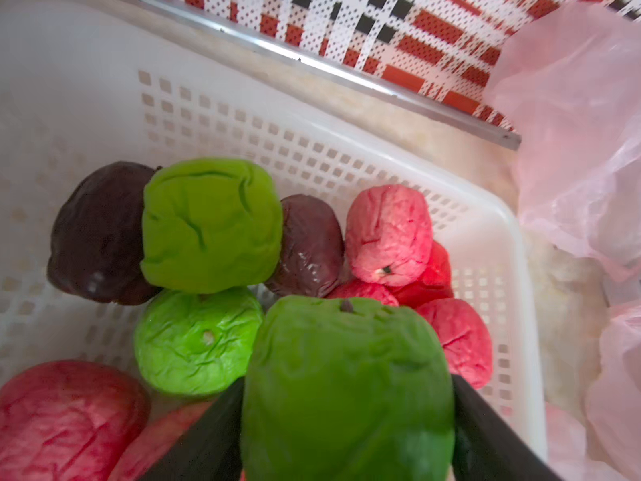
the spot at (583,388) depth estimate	34.3 cm
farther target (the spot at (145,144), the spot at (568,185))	the spot at (568,185)
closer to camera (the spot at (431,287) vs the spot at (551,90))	the spot at (431,287)
